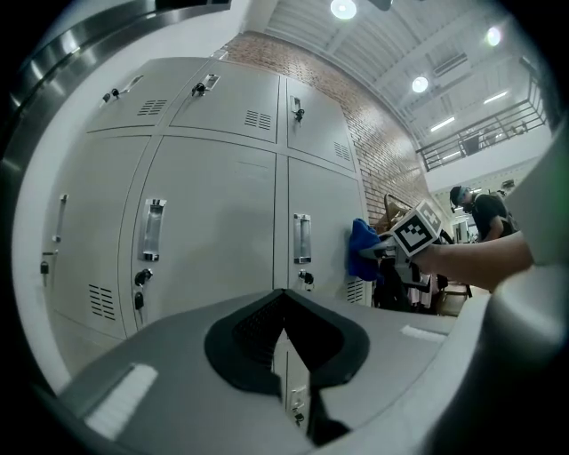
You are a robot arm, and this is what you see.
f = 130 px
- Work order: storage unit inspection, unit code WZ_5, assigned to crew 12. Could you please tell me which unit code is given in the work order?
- Unit code WZ_5
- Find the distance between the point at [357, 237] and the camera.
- The camera is 0.312 metres from the point at [357, 237].
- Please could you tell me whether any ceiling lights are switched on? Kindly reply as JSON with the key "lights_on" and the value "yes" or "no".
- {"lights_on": "yes"}
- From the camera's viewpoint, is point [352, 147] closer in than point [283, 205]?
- No.
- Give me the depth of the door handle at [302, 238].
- Close to 0.287 metres.
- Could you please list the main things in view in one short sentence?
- There are grey lockers with keys, a black gripper, a blue item, a black-and-white marker, an arm and a person in dark clothing.
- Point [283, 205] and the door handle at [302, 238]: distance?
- 0.082 metres or so.
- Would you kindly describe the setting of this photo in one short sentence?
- It is an indoor space with a brick wall, a high white ceiling and an upper level with a railing.
